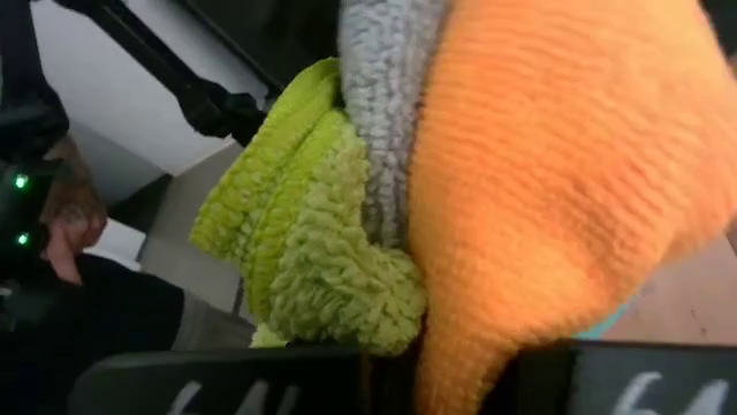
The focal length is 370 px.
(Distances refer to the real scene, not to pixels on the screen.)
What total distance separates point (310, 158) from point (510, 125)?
0.04 meters

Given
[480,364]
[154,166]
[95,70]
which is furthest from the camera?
[154,166]

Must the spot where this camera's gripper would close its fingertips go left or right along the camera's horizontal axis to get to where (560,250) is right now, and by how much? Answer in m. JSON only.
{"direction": "right", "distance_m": 0.022}

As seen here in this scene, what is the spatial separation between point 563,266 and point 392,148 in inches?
1.47

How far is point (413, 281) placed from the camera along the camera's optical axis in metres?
0.07

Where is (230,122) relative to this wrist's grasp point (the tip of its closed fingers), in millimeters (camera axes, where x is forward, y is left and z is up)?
(513, 253, 162)

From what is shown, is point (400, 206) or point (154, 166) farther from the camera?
point (154, 166)

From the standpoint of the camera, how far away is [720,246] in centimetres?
24.9

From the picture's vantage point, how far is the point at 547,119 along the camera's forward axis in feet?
0.22

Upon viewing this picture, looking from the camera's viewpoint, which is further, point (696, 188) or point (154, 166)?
point (154, 166)

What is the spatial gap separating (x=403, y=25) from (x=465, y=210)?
0.04 meters

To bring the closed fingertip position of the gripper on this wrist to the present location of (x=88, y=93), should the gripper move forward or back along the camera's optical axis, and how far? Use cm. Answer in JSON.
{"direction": "forward", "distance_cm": 264.7}

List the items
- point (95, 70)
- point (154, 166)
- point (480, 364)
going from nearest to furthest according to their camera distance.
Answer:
point (480, 364)
point (95, 70)
point (154, 166)

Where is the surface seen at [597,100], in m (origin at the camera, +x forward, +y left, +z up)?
(0.064, -0.039, 0.019)

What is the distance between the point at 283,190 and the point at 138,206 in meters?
4.19

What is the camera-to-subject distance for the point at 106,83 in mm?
2723

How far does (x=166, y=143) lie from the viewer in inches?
126.00

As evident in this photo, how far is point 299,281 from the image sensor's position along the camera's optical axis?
0.212 feet

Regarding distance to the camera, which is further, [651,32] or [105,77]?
[105,77]

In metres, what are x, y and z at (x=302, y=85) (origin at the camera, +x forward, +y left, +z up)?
(0.074, 0.015, 0.024)

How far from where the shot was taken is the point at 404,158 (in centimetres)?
7.2

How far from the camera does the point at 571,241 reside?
6.5 centimetres

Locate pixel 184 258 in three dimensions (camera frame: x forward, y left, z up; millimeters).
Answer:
(2514, 1295, -339)

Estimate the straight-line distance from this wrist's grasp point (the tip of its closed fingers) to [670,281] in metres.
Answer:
0.25

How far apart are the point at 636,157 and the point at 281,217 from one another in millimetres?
62

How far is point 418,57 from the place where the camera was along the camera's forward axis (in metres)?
0.07
